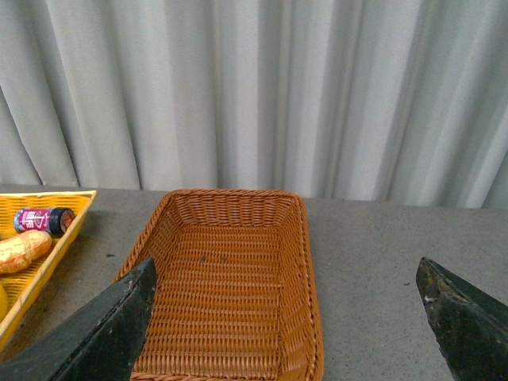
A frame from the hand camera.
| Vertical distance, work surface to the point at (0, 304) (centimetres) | 2.4 |
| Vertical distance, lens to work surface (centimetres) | 34.8 |
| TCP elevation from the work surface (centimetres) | 27.9 |
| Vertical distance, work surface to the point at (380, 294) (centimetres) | 0.0 |
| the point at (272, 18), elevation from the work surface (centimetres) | 34.6 |
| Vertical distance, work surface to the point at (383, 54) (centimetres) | 29.4 |
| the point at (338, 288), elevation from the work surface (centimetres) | 0.0 |
